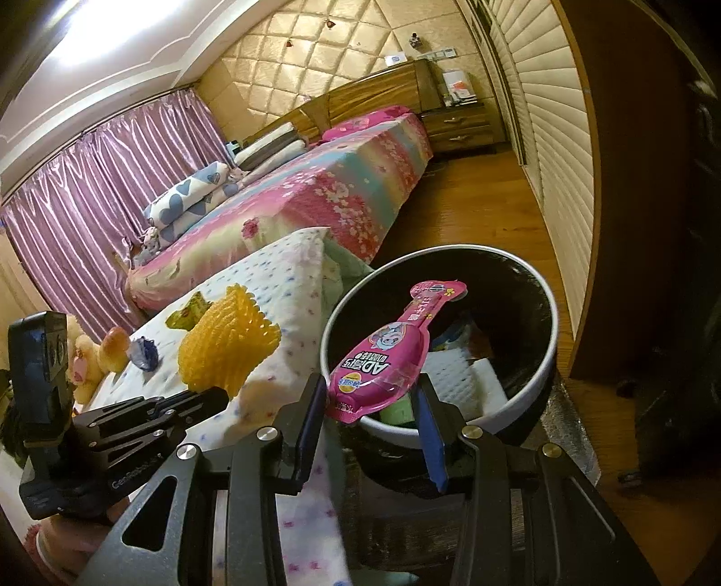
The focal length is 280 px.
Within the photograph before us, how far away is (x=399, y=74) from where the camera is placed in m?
1.539

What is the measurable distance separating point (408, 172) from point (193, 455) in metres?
1.446

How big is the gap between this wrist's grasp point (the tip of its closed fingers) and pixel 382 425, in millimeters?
36

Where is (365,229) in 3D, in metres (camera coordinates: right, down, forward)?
(-0.001, -0.254, 0.857)

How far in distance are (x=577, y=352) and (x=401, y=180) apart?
1.039m

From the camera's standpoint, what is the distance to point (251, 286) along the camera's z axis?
0.329 metres

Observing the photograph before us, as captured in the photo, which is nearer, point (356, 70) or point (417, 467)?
point (417, 467)

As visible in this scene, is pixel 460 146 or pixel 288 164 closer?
pixel 288 164

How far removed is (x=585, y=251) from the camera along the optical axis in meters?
0.435

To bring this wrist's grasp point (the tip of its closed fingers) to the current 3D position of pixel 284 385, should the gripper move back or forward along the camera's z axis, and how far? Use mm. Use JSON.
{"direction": "forward", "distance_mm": 62}

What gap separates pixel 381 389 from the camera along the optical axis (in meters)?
0.104

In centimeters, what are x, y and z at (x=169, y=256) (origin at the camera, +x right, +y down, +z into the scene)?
(-91.9, -25.1, 104.5)

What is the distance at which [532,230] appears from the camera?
90.0 cm

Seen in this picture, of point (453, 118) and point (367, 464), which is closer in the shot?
point (367, 464)

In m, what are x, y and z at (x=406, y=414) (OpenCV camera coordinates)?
(0.034, 0.089, 0.222)

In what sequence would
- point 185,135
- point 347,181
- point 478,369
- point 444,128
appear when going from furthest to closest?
point 185,135 > point 444,128 > point 347,181 > point 478,369

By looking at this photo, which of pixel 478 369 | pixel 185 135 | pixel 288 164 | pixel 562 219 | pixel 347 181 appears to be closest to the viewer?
pixel 478 369

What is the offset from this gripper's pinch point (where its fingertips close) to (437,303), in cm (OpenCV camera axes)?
(3.5, -4.0, 0.8)

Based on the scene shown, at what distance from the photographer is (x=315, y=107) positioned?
1.952 meters

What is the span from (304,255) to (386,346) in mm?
265

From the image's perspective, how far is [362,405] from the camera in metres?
0.103

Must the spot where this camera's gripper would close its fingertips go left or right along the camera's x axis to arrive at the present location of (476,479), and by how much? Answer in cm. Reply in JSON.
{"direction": "right", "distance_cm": 2.7}

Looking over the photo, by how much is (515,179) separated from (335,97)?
64.83 inches

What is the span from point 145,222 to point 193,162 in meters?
0.866

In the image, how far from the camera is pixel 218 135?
7.833ft

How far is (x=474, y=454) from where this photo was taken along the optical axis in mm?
67

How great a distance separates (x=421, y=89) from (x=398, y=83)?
0.186 metres
